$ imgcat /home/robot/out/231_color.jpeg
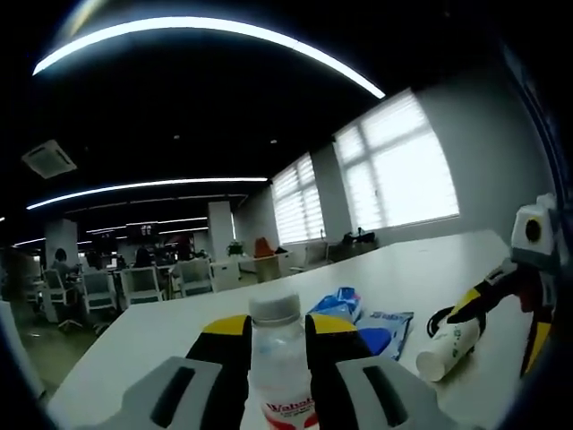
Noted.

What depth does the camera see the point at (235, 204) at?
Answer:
Its depth is about 18.6 ft.
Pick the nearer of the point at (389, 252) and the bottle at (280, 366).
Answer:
It's the bottle at (280, 366).
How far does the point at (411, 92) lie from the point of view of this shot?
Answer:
It's 5.4 ft away.
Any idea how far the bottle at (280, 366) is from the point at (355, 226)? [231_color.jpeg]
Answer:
Straight line: 9.9 ft.
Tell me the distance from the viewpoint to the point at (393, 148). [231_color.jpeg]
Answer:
Approximately 7.0 ft.
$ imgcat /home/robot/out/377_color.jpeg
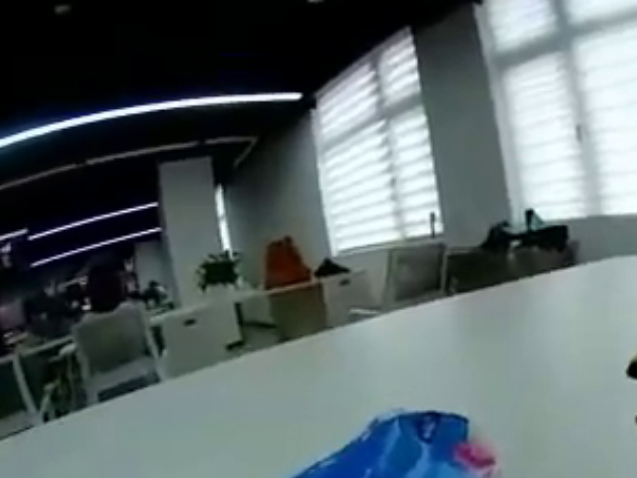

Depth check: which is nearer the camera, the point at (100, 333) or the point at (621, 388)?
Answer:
Pretty sure it's the point at (621, 388).
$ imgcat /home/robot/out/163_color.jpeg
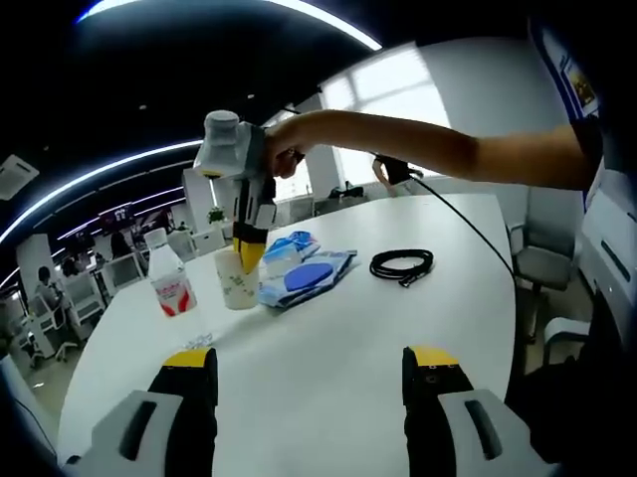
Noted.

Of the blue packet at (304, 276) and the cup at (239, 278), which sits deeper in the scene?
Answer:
The blue packet is the more distant one.
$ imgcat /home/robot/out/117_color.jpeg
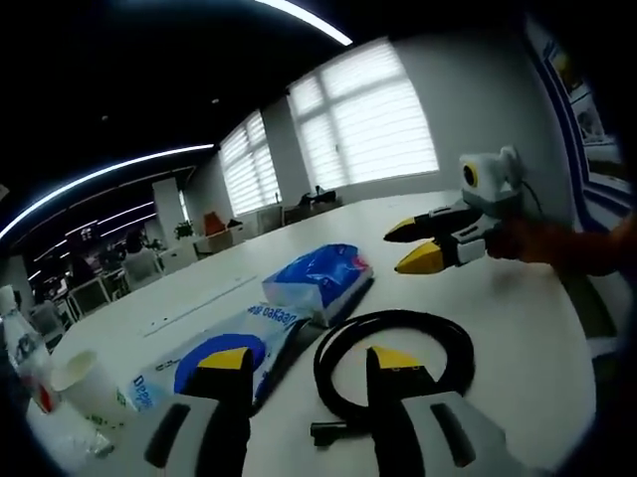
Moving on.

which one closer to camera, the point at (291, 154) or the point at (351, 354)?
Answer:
The point at (351, 354), I think.
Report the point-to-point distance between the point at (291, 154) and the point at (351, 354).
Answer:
I get 11.3 ft.
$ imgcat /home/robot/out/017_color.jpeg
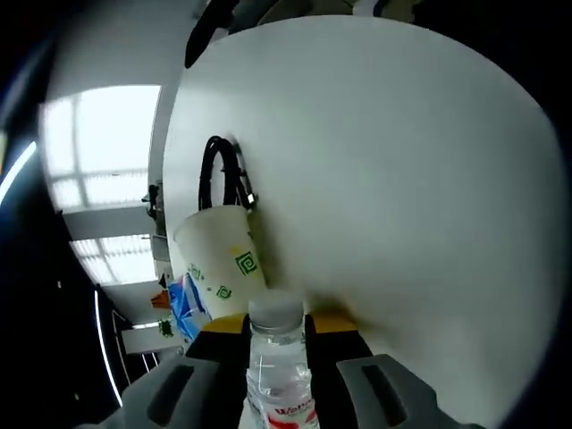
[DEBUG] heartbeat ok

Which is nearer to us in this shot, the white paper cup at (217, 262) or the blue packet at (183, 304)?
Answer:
The white paper cup is nearer the lens.
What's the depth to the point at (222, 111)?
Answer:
It's roughly 0.8 ft from the lens.
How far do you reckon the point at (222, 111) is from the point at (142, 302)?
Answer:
Estimated: 17.9 ft.
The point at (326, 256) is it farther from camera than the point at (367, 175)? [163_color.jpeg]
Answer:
nope
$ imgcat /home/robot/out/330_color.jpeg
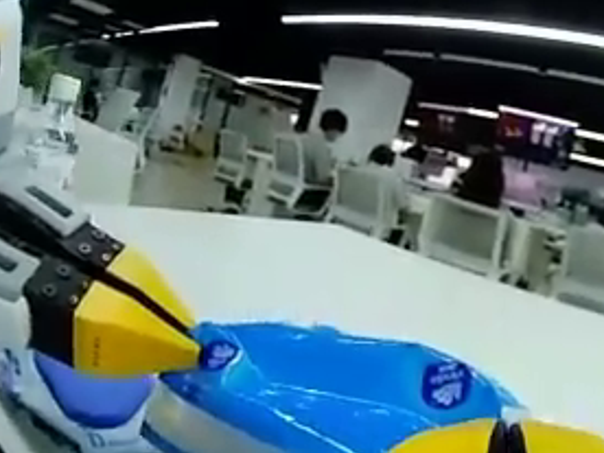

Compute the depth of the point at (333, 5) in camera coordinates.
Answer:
15.4 ft or so.
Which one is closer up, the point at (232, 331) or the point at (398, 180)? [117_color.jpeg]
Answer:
The point at (232, 331) is the nearer one.
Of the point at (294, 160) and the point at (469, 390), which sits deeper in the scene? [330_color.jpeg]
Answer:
The point at (294, 160) is the farther one.
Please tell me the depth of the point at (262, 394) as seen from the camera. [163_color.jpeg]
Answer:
Approximately 0.6 ft.
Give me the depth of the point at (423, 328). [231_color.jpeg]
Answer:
Approximately 0.8 ft.
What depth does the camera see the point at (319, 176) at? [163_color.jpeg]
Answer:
I'd say 10.8 ft.
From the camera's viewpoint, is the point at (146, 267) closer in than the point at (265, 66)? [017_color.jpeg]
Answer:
nope
